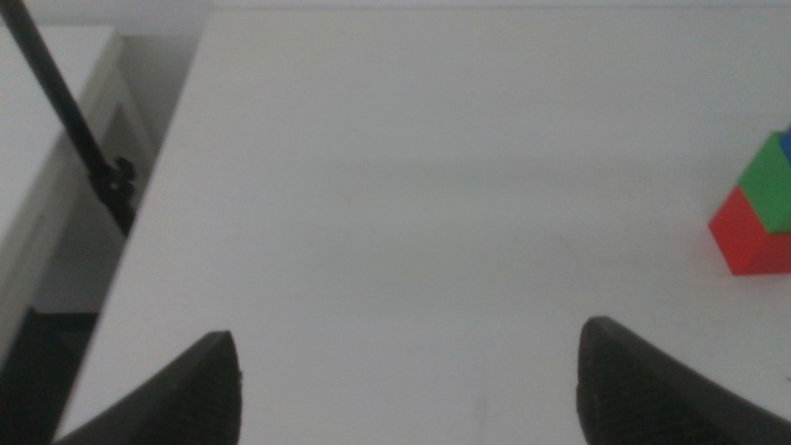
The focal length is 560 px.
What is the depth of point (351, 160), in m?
0.50
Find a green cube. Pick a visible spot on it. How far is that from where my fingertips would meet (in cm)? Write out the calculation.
Where the fingertips would meet: pixel (413, 368), depth ≈ 11.9 cm
Green cube: pixel (764, 181), depth ≈ 37.6 cm
Forward = object depth − fingertip depth = 37.6 − 11.9 = 25.7 cm
Right of the fingertips ≈ 24.3 cm
Down from the fingertips ≈ -5.9 cm
Straight-line distance = √(forward² + right² + down²) = √(25.7² + 24.3² + (-5.9)²) = 35.9 cm
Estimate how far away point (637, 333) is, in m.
0.39
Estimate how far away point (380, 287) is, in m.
0.41
